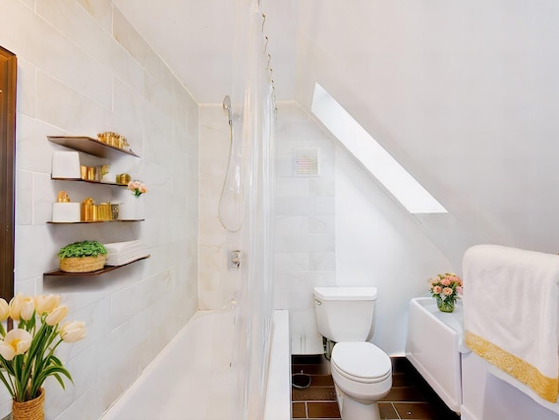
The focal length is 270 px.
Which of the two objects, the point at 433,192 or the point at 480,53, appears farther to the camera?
the point at 433,192

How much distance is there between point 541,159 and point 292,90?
66.4 inches

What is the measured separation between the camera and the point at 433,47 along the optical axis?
849 mm

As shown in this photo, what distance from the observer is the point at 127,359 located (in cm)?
138

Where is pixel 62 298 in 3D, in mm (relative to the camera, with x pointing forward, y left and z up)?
(993, 791, -322)

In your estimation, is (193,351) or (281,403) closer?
(281,403)

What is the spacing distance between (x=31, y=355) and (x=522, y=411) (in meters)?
1.79

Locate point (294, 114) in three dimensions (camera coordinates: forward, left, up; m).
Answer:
(2.36, -0.13, 0.82)

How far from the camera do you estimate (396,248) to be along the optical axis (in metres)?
2.32

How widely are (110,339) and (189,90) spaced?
1790 millimetres

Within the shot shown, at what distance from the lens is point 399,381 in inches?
86.0

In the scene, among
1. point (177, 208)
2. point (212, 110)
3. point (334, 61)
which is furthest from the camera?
point (212, 110)

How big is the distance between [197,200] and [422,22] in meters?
2.03

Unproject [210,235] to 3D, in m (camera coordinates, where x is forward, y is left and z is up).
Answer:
(2.43, 0.61, -0.23)

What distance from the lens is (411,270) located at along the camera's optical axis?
7.59ft

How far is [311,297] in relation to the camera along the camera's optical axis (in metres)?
2.34

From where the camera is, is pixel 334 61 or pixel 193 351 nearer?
pixel 334 61

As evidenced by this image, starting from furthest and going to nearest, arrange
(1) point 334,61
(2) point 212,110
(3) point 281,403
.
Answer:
(2) point 212,110 → (1) point 334,61 → (3) point 281,403

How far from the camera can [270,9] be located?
4.17 feet

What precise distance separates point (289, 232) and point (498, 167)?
1573mm

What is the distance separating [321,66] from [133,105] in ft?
3.43

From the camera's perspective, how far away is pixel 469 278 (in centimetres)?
117

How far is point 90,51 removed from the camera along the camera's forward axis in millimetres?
1123
